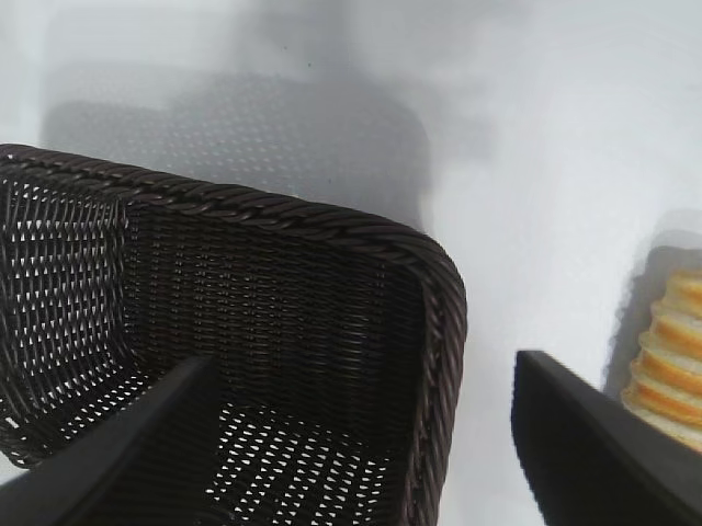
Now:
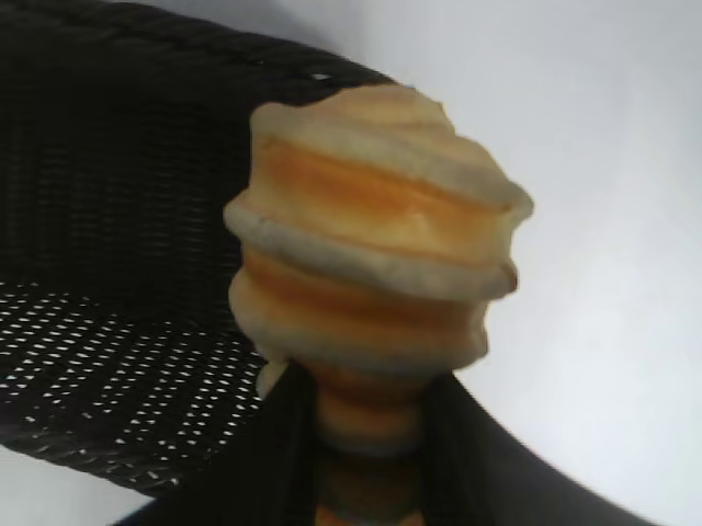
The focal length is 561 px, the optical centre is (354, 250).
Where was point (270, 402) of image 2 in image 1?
on the gripper
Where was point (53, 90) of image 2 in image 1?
[113, 235]
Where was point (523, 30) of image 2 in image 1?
[476, 131]
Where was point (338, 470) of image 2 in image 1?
moved
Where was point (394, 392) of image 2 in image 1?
moved
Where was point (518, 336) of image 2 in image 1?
hidden
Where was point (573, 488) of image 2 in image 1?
on the gripper
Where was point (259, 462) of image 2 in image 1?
on the gripper
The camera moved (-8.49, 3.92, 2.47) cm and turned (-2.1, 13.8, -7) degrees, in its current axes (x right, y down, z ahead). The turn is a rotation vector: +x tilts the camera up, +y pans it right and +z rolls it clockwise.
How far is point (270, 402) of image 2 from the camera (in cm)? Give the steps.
In image 1: it moves with the camera, so can't triangulate
Depth ≈ 9.5 cm
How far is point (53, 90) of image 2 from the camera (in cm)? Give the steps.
In image 1: (113, 235)
Lens distortion: small
Corrected for the turn = (113, 235) rotated by (2.1, -13.8, 7) degrees = (-64, 168)
Disparity in x = -64 - 53 = -117 px
Pixels from centre = -64 - 354 = -418 px
Depth = (focal length × move right - pixels from centre × move ahead) / disparity = (561 × (-8.49) - (-418) × 2.47) / (-117) = (-4762.89 - (-1032.46)) / (-117) = -3730.43 / (-117) = 31.9 cm
